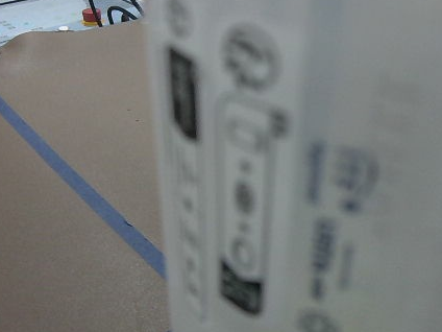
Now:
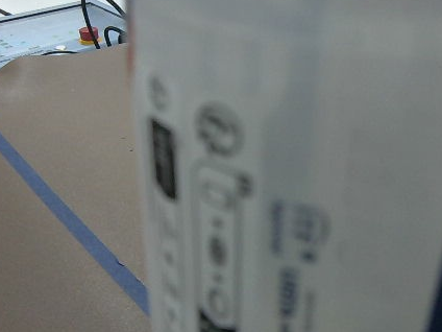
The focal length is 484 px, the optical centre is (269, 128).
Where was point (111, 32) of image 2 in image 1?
[114, 12]
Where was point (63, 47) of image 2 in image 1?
[65, 28]
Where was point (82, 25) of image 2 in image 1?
[85, 6]
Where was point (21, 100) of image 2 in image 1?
[27, 73]
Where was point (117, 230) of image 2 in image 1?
[124, 193]
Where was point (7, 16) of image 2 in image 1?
out of view
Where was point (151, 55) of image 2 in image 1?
out of view
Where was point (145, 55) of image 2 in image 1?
out of view
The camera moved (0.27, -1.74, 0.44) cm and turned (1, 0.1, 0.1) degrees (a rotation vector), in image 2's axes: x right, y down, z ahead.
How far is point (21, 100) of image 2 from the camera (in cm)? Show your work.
Match in image 1: (27, 73)
Lens distortion: small
With the camera's turn undone = (27, 73) rotated by (-1, -0.1, -0.1) degrees = (26, 82)
Disparity in y = 82 - 100 = -18 px
Pixels from centre = 82 - 128 = -46 px
Depth = (focal length · move down - pixels from centre · move ahead) / disparity = (484 · (-1.74) - (-46) · 0.44) / (-18) = (-842.16 - (-20.24)) / (-18) = -821.92 / (-18) = 45.7 cm
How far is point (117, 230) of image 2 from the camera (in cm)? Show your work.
Match in image 1: (124, 193)
Lens distortion: small
With the camera's turn undone = (124, 193) rotated by (-1, -0.1, -0.1) degrees = (123, 202)
Disparity in y = 202 - 230 = -28 px
Pixels from centre = 202 - 128 = 74 px
Depth = (focal length · move down - pixels from centre · move ahead) / disparity = (484 · (-1.74) - 74 · 0.44) / (-28) = (-842.16 - 32.56) / (-28) = -874.72 / (-28) = 31.2 cm
